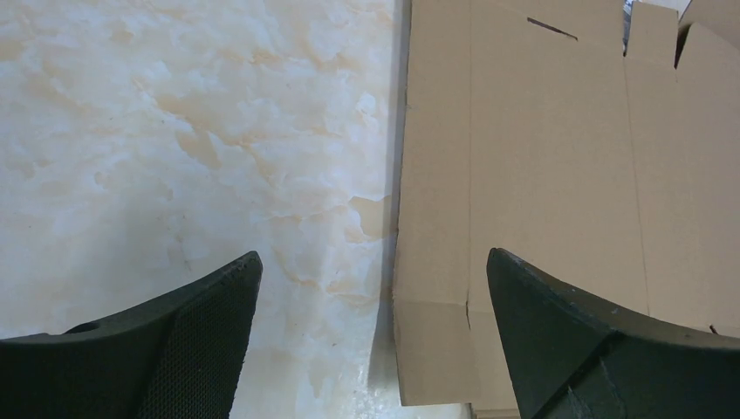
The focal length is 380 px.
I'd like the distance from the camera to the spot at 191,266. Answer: Looks like 19.4 cm.
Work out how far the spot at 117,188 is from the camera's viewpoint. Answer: About 18.9 cm from the camera.
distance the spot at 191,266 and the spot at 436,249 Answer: approx 14.9 cm
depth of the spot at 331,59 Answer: About 25.6 cm.
